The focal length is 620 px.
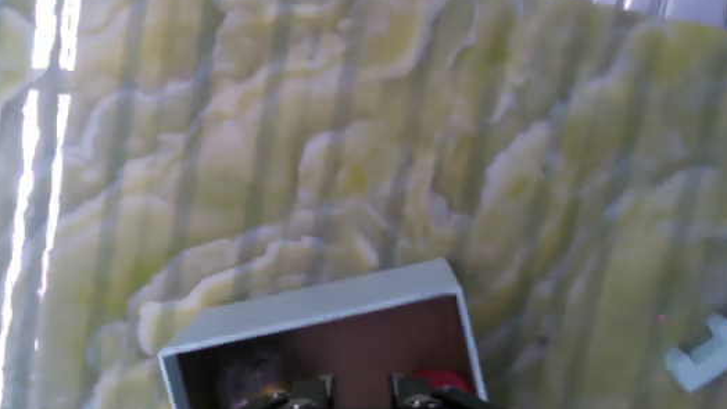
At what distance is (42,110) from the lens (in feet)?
1.157

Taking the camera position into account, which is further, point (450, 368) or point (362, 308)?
point (450, 368)

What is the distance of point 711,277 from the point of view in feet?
1.153

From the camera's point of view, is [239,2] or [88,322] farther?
[88,322]

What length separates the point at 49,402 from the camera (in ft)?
1.218

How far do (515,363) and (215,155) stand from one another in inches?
8.20

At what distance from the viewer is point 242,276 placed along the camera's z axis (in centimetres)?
36.0

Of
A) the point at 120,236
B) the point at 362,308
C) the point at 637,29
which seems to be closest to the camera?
the point at 362,308

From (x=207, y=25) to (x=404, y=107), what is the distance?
11.6cm

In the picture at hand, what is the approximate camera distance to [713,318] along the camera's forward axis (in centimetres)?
34.8

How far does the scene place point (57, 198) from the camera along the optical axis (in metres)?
0.358

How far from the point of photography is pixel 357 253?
1.168 feet

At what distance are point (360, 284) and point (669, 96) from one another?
19.7 cm

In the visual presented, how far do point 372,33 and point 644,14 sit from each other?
0.146 metres

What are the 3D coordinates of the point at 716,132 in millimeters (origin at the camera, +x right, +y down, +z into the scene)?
(193, -39, 342)

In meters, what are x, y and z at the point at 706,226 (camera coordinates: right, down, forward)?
(0.191, 0.012, 0.348)

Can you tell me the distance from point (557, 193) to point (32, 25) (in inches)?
11.91

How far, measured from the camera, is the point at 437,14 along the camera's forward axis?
34.0cm

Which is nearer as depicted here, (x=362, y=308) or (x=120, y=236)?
(x=362, y=308)

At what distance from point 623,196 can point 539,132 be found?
5.9cm

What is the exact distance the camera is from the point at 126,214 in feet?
1.173

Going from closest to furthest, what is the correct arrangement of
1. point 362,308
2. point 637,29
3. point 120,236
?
point 362,308, point 637,29, point 120,236

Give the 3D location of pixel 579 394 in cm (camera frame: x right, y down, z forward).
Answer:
(12.5, 11.0, 36.1)
